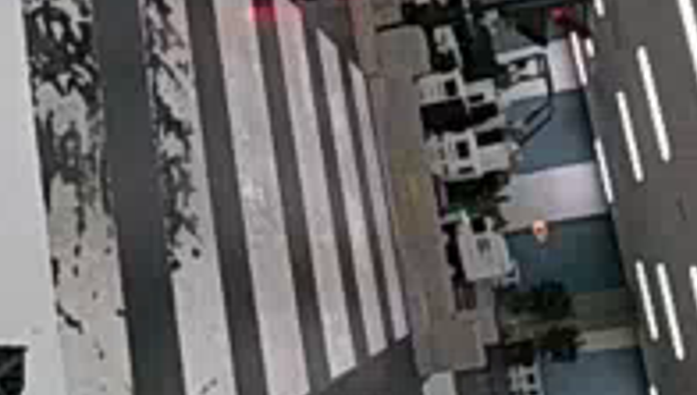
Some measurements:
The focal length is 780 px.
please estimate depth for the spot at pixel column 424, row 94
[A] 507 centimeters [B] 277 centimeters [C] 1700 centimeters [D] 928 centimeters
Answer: [D]
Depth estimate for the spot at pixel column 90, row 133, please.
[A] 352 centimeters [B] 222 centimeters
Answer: [B]
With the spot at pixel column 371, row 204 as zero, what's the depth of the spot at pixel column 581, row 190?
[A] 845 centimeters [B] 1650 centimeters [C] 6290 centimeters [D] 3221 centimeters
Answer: [A]
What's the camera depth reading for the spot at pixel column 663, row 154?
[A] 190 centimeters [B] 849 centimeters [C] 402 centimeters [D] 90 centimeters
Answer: [B]
